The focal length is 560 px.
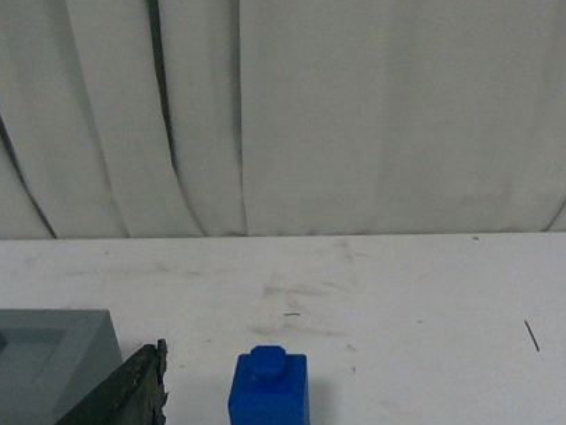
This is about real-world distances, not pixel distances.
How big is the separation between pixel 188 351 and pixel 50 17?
12.19 inches

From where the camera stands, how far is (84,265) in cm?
60.0

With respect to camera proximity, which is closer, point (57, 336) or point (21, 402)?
point (21, 402)

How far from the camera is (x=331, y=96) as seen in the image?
52.0cm

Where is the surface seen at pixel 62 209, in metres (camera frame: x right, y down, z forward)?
(-0.238, -0.003, 0.616)

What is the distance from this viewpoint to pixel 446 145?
55.3 centimetres

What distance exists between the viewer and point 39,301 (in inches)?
21.58

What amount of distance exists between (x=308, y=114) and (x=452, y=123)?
0.143 m

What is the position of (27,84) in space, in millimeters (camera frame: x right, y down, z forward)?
(-233, -117, 523)

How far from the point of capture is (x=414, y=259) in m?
0.575

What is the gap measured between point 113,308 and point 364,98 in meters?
0.308

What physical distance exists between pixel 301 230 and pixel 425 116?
186 millimetres

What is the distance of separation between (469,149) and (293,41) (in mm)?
210

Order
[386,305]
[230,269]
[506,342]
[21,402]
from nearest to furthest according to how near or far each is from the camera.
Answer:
[21,402], [506,342], [386,305], [230,269]

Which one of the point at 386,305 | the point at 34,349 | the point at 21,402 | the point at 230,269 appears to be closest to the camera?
the point at 21,402

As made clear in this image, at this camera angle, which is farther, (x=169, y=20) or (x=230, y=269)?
(x=230, y=269)

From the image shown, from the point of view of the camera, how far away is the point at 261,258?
23.36 inches

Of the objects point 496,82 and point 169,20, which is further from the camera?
point 496,82

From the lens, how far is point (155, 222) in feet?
2.038

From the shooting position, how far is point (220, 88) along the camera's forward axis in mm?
517

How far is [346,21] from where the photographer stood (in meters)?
0.481

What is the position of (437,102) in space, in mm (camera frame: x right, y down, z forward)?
(149, -106, 528)

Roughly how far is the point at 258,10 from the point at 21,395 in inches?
13.32
